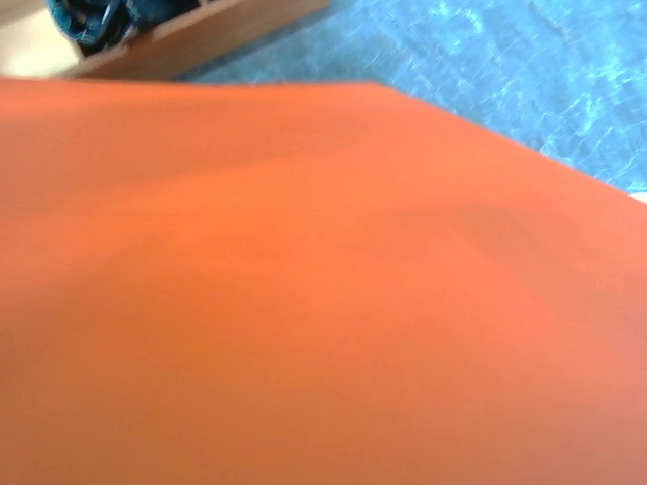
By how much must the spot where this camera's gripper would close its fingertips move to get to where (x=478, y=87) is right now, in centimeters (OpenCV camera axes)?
(12.6, -14.4, 16.0)

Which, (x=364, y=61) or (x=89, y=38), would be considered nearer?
(x=89, y=38)

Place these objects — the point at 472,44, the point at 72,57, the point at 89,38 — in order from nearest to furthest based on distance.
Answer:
the point at 89,38, the point at 72,57, the point at 472,44

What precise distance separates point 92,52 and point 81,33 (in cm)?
1.4

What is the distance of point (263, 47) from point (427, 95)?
0.429 ft

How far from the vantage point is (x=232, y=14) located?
0.846 feet

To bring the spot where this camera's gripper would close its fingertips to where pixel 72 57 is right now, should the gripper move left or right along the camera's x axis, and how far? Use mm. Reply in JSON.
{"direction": "left", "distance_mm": 179}

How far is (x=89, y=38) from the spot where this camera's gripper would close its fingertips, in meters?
0.212

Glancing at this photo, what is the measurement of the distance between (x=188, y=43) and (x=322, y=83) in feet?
0.310

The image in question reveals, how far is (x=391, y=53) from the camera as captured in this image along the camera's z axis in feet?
1.001

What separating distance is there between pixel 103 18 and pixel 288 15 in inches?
4.92

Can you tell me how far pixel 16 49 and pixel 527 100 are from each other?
1.266 ft

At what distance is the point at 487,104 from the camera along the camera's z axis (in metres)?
0.310

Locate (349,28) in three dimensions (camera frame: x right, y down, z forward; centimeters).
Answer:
(2.1, -16.6, 30.3)

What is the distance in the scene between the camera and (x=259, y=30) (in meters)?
0.290

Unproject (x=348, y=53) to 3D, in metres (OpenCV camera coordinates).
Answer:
(0.020, -0.147, 0.303)

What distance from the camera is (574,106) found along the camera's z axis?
0.314m

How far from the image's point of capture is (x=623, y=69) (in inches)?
12.50

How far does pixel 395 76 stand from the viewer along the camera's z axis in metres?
0.305

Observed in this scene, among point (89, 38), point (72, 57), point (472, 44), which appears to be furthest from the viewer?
point (472, 44)

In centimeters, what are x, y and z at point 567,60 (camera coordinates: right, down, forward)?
(19.8, -14.7, 31.4)

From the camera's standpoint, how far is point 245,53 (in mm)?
297

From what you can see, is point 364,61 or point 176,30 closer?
point 176,30

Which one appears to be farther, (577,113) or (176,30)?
(577,113)

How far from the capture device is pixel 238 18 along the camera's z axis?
0.868 feet

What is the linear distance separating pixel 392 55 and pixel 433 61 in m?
0.032
